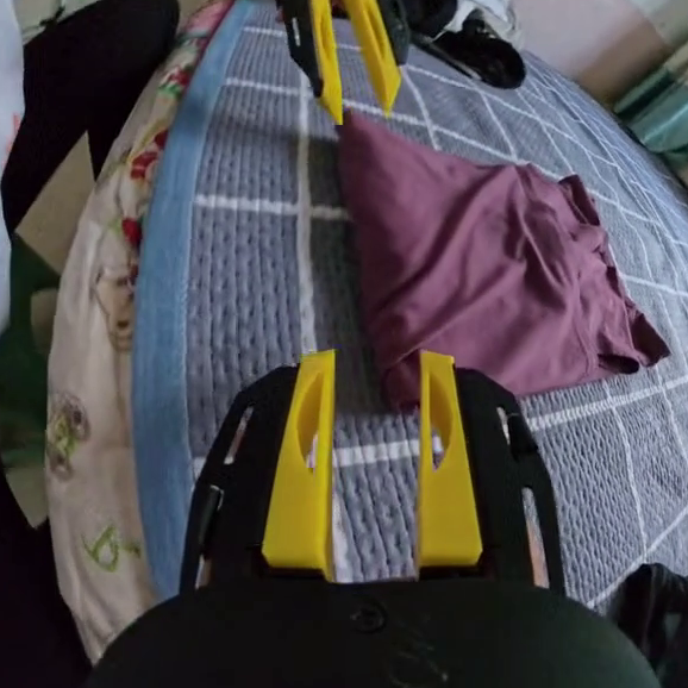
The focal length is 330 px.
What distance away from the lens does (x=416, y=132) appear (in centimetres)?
37.6

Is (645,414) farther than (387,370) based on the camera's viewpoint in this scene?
Yes

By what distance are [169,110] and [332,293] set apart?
27.1 centimetres

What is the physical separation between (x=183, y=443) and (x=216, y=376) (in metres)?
0.05

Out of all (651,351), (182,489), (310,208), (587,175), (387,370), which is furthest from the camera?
(587,175)

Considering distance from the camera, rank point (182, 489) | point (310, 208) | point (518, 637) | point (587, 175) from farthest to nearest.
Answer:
point (587, 175), point (310, 208), point (182, 489), point (518, 637)

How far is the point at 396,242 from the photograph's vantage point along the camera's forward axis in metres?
0.26

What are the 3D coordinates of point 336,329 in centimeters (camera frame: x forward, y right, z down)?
(24.2, -0.6, -1.1)

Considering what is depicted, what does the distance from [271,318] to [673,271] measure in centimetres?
91.9

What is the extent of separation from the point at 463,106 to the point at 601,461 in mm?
563

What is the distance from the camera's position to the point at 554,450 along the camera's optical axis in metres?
0.26

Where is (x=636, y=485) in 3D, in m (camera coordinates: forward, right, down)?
(0.274, 0.343, 0.168)

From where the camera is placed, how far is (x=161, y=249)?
0.22m

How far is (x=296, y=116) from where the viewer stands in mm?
321

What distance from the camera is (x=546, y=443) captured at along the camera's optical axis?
258 mm

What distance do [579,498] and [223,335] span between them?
0.34 meters

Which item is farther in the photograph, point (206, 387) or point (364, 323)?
point (364, 323)

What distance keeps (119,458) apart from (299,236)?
20.5 cm

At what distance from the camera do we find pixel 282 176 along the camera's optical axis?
279 millimetres

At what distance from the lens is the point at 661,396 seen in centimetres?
34.8

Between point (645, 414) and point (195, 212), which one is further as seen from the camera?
point (645, 414)

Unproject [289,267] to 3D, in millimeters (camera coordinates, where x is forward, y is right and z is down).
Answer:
(250, -42, -58)

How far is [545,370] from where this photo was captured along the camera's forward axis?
0.28 m
